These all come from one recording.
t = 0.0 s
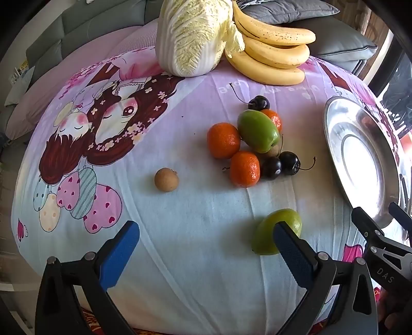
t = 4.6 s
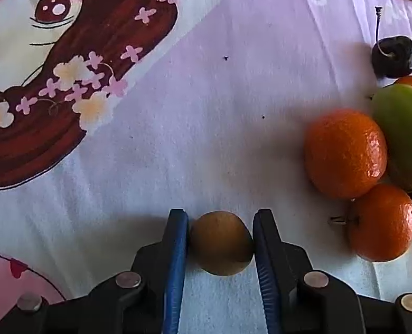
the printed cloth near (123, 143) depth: 13.5 cm
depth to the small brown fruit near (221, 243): 11.9 cm
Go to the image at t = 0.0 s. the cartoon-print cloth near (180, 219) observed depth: 15.7 cm
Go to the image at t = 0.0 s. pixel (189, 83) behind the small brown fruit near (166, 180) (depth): 7.4 cm
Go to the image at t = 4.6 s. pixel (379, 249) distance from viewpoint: 12.5 cm
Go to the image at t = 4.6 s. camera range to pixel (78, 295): 11.9 cm
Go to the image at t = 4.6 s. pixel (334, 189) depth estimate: 13.0 cm
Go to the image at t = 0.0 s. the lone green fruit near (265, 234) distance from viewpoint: 12.7 cm
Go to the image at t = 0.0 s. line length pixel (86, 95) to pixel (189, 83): 22.8 cm
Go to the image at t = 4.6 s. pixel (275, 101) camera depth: 15.2 cm
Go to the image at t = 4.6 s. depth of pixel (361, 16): 17.5 cm
